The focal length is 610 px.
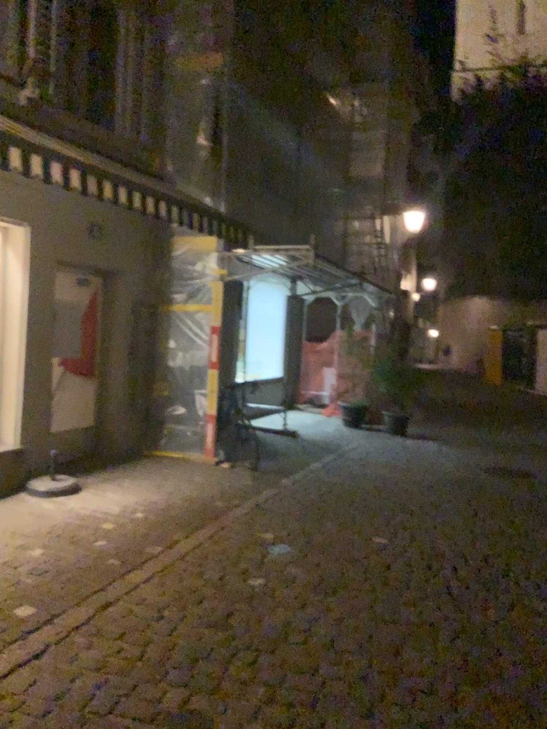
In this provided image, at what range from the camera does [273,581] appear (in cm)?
392

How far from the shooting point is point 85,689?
107 inches

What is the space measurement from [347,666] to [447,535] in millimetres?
2143

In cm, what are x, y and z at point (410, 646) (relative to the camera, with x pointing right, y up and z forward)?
(71, -149, 315)

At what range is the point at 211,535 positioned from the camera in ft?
15.4

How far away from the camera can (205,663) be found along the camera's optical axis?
294 cm

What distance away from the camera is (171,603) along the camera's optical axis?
3.55m

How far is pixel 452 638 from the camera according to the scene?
3258 millimetres

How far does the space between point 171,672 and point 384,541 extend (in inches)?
90.2

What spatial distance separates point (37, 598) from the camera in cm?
350

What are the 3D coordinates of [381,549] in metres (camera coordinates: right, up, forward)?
(0.81, -1.43, 4.55)

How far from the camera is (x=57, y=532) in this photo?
453 centimetres

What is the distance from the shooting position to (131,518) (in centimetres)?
497

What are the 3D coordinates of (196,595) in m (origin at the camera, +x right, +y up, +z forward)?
(-0.45, -1.43, 3.66)
